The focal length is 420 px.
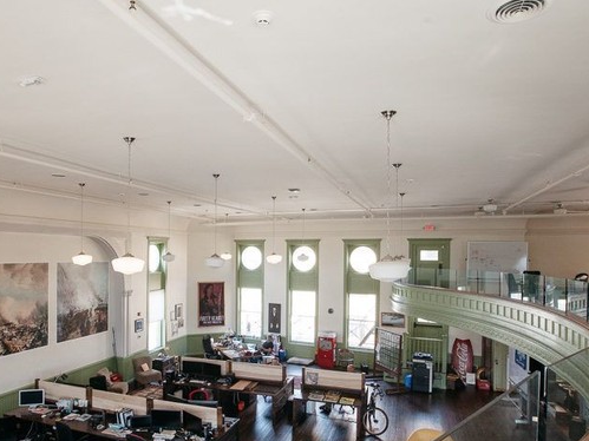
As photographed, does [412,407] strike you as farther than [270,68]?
Yes

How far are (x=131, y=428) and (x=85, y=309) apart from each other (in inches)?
197

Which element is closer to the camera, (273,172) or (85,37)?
(85,37)

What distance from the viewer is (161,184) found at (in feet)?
29.2

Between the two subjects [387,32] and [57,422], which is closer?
[387,32]

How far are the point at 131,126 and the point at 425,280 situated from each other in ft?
32.8

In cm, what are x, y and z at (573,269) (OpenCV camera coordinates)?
(955, 179, 1555)

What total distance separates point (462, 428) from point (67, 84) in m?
4.03

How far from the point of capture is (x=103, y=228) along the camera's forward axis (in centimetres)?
1187

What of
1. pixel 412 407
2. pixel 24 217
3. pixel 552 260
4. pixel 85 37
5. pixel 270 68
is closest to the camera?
pixel 85 37

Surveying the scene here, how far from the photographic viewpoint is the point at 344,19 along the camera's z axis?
2.91m

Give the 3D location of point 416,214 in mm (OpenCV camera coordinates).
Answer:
(4165, -155, 15287)

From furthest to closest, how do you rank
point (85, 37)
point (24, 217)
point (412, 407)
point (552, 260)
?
1. point (552, 260)
2. point (412, 407)
3. point (24, 217)
4. point (85, 37)

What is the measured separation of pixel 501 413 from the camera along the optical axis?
2.36 metres

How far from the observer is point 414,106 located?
4654 mm

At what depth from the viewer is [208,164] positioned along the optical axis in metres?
7.11

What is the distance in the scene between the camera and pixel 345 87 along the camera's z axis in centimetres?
407

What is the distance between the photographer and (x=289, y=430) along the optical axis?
10.4 m

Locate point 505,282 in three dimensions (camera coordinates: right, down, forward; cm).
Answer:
(474, 146, 1000)

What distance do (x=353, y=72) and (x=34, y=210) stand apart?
351 inches

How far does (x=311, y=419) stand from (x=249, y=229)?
8893 mm

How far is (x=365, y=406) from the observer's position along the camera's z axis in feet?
34.3

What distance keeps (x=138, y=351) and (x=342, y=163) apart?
10.2 meters
